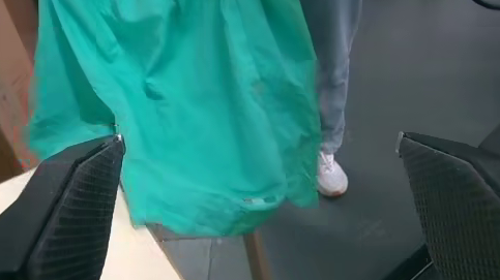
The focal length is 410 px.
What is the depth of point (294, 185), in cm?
42.4
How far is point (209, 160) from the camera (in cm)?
40.6
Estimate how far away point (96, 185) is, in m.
0.08
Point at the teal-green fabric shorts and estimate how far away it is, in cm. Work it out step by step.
Position in the image: (177, 67)
Opposite edges: (35, 70), (315, 52)
Apparent span = sqrt((315 - 35)**2 + (70 - 52)**2) = 281 px
Actual span ~ 28.5 cm
Distance = focal length * actual span / apparent span = 410 * 28.5 / 281 = 41.6 cm
